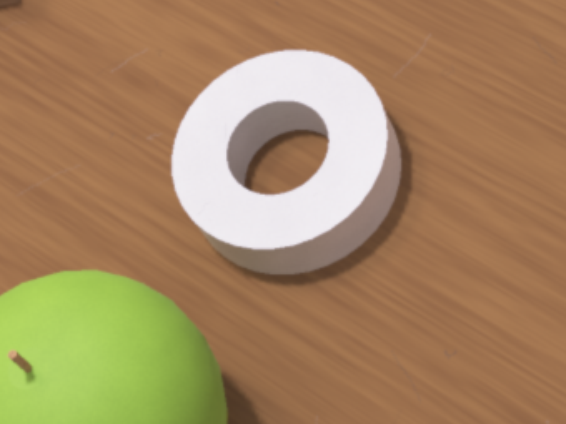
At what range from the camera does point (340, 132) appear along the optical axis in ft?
1.697

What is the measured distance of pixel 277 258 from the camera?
51.3 cm

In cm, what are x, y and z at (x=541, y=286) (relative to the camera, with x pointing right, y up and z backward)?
(7.3, -2.1, -49.9)

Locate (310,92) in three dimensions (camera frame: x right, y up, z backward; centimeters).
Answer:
(0.8, 3.6, -52.6)

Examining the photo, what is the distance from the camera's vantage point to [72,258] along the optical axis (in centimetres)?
54.7

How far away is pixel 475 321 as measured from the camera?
0.500 meters

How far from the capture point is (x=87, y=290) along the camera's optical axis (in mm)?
462

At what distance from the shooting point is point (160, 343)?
1.494 ft

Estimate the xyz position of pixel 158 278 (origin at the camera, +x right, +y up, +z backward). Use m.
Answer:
(-0.038, -0.021, -0.535)

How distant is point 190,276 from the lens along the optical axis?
532mm

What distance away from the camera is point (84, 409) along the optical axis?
0.441 metres

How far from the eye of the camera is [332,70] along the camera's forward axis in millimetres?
527
